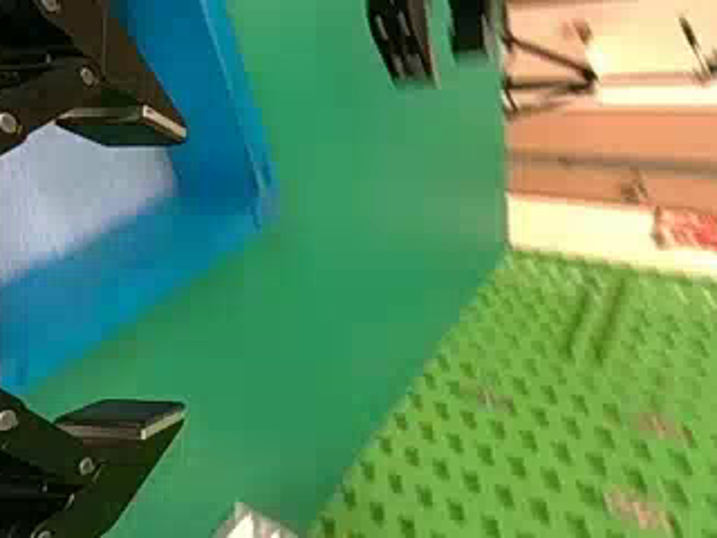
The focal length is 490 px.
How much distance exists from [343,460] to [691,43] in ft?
6.194

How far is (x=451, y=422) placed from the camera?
0.769 metres

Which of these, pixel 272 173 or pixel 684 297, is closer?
pixel 272 173

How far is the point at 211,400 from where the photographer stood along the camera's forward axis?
49.7cm

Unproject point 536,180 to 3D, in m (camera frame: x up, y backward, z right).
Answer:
(0.330, -1.754, 0.664)

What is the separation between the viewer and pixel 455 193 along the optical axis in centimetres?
86.4

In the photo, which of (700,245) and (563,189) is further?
(563,189)

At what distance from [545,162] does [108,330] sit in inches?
69.41

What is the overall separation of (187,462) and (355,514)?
294mm

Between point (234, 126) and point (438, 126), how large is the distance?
0.492m

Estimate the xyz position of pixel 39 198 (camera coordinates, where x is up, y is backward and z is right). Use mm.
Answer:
(46, -332, -208)

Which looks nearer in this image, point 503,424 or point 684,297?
point 503,424

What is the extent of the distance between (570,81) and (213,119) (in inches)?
60.12

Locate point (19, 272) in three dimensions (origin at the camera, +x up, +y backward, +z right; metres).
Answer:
(-0.002, -0.329, -0.218)

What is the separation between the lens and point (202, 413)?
0.492 meters

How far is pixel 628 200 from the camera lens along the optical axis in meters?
1.506

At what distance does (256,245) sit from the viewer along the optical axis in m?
0.511

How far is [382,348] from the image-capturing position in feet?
2.456

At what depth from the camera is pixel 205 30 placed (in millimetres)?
313

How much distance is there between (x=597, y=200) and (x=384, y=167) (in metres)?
1.149

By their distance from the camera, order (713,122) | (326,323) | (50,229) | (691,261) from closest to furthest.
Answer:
1. (50,229)
2. (326,323)
3. (691,261)
4. (713,122)

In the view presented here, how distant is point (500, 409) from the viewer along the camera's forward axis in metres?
0.769

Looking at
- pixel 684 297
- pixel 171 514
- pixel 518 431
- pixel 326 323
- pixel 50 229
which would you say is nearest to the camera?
pixel 50 229
